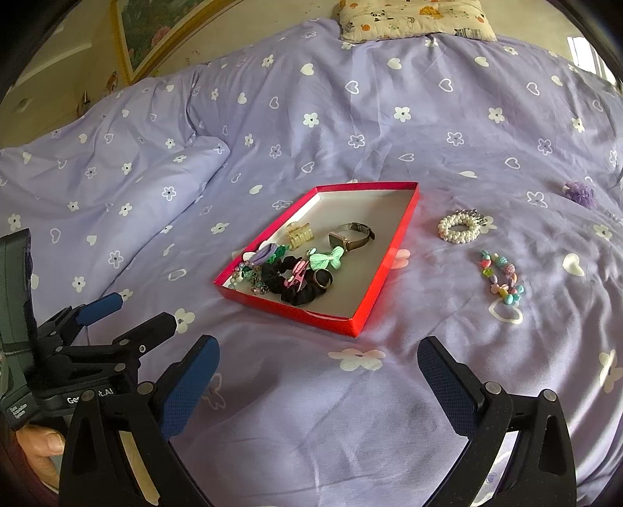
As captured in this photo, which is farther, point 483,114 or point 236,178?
point 236,178

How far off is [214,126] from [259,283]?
73.0 cm

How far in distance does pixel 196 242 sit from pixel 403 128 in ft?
1.790

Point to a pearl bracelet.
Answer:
(460,228)

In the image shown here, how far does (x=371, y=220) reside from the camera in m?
0.354

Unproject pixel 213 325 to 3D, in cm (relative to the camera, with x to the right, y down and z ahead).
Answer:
(-12.4, 6.9, 26.6)

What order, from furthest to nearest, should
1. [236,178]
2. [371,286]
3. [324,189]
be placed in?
[236,178], [324,189], [371,286]

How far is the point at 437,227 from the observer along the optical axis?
287 mm

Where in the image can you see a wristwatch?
(351, 236)

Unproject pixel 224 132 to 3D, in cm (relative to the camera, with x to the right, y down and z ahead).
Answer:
(-32.5, -47.9, 70.6)

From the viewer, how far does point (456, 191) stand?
1.101ft

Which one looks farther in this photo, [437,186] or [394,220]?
[437,186]

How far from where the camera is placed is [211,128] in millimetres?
720

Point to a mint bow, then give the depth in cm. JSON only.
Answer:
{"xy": [327, 259], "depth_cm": 27.2}

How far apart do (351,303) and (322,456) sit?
153 mm

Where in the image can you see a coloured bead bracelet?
(502, 279)

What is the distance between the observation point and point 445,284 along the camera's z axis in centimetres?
21.9

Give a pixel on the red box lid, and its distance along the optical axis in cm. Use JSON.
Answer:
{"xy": [389, 250], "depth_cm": 24.8}

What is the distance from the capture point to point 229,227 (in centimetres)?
47.3

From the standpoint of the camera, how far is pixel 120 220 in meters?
0.475

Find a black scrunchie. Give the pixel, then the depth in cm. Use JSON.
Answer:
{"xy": [292, 291], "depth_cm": 25.6}

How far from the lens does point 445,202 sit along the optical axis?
0.331 meters

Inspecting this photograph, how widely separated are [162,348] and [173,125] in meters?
0.894
